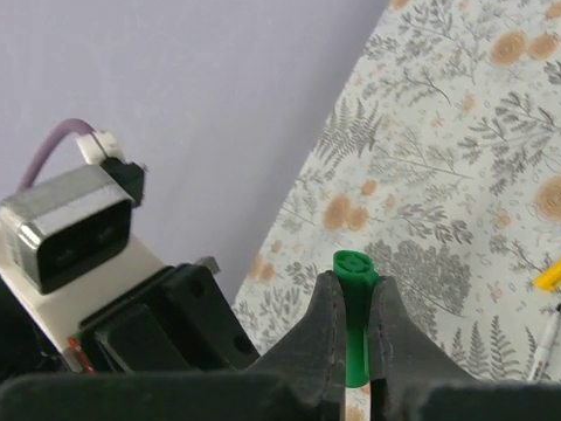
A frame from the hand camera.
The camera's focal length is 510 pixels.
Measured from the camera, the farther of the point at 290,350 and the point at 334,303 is the point at 334,303.
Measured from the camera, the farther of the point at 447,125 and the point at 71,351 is the point at 447,125.
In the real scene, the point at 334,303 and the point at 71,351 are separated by 15.0 cm, point to point.
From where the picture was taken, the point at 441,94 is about 54.0 cm away.
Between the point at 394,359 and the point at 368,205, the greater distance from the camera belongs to the point at 368,205.
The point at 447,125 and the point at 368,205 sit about 12.5 cm from each other.
